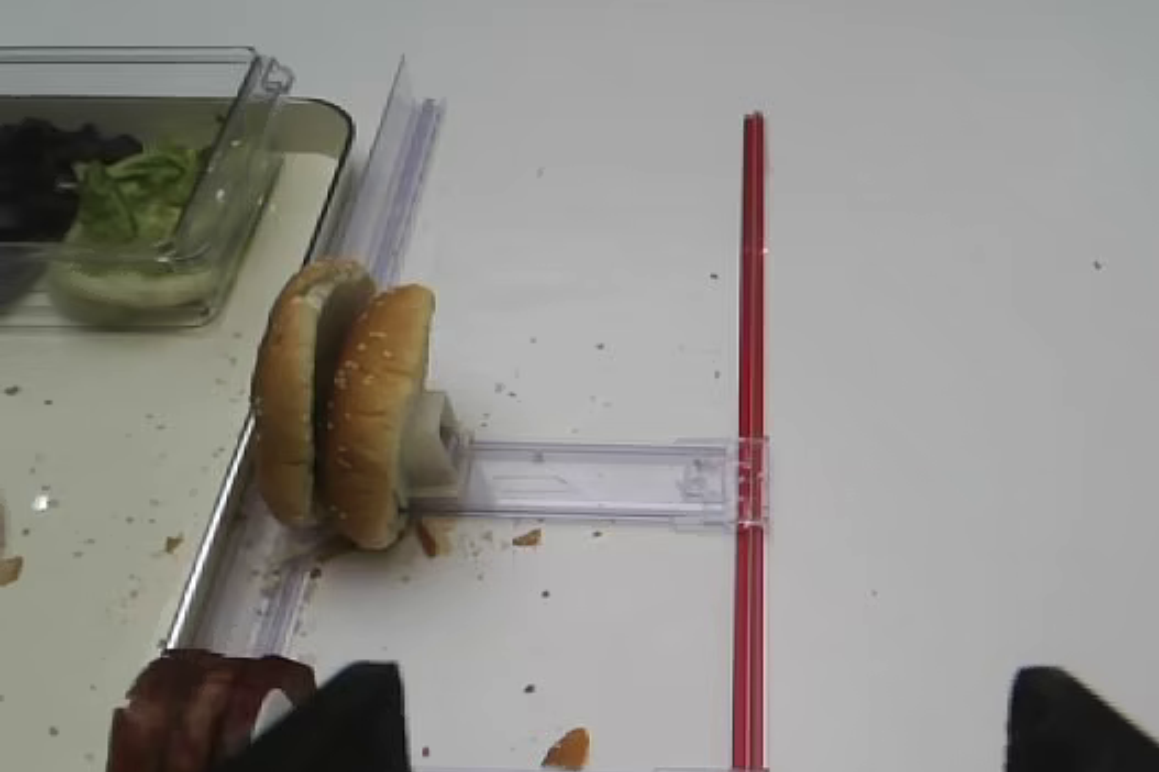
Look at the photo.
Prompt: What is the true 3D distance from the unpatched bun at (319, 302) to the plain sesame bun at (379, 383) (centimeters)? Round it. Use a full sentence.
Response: Measured in 3D, the distance from the unpatched bun at (319, 302) to the plain sesame bun at (379, 383) is 3 centimeters.

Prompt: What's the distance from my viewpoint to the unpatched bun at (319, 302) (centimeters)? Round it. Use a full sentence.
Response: The unpatched bun at (319, 302) has a depth from the camera of 34 centimeters.

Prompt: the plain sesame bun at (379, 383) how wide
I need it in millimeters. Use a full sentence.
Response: To fit around the plain sesame bun at (379, 383), the fingers should spread 26 millimeters.

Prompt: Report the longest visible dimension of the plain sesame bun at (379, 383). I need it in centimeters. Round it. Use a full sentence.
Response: The object referred to as the plain sesame bun at (379, 383) is roughly 9 centimeters long.

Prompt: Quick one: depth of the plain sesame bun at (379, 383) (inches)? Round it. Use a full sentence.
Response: Seen from the camera, the plain sesame bun at (379, 383) lies at a depth of 13 inches.

